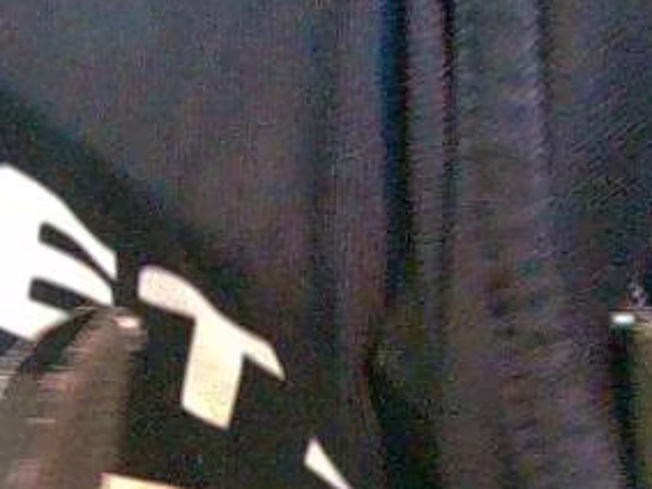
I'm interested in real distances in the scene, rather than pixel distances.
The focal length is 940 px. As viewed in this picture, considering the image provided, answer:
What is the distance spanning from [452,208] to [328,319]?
30 millimetres

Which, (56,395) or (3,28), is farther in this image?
(3,28)

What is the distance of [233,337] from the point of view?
0.455 feet

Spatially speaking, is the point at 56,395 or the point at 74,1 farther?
the point at 74,1

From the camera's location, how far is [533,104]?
0.303ft

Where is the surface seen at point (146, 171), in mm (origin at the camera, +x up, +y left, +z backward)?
(10, 25, -129)

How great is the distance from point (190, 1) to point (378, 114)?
31 millimetres

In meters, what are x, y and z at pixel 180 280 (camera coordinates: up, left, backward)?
(-0.005, 0.021, -0.138)

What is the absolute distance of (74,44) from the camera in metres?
0.124

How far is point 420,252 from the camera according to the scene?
0.342 ft

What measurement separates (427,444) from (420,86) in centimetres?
4.7

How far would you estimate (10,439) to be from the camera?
81mm

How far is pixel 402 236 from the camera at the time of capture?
0.107 m

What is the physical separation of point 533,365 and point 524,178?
20 millimetres

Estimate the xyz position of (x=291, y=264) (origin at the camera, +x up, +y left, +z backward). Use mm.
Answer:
(-2, 5, -123)

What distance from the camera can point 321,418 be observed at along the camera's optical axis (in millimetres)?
134

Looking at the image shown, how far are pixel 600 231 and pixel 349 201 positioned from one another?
0.097 ft

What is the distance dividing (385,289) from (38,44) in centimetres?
5.8

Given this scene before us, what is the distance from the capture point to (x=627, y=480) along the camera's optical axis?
9.8 centimetres

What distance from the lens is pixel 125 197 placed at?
133 mm
